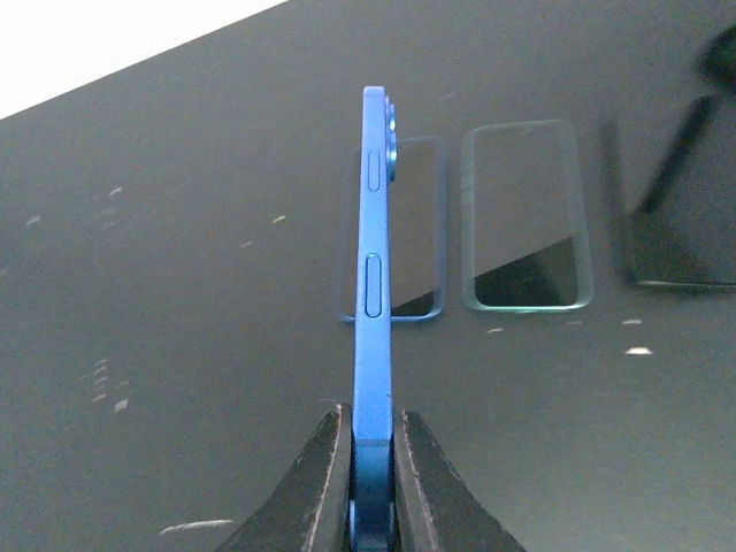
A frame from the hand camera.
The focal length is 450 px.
Tell me the distance from the viewpoint to the blue phone at pixel column 374, row 277.
Answer: around 9.7 cm
Give me the width of the teal-rimmed phone at pixel column 528, row 217, please.
Answer: around 8.0 cm
